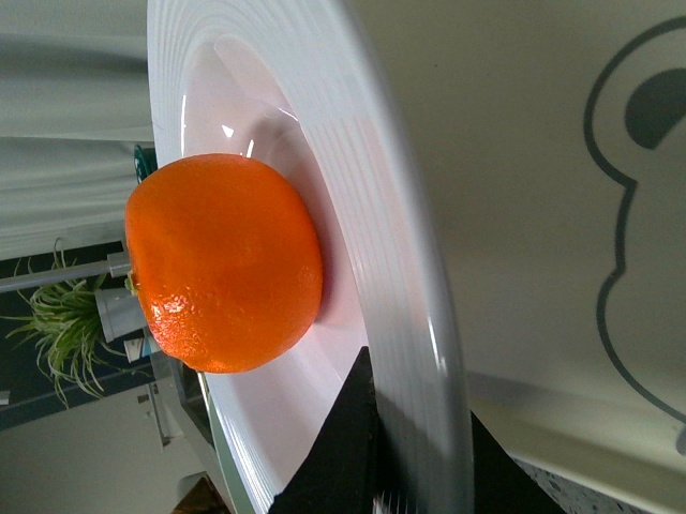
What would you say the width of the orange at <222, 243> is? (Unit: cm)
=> 5.6 centimetres.
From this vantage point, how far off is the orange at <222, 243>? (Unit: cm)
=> 12.0 centimetres.
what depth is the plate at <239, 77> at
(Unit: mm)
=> 140 millimetres.
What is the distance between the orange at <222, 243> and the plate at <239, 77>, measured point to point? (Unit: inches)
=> 2.3 inches.
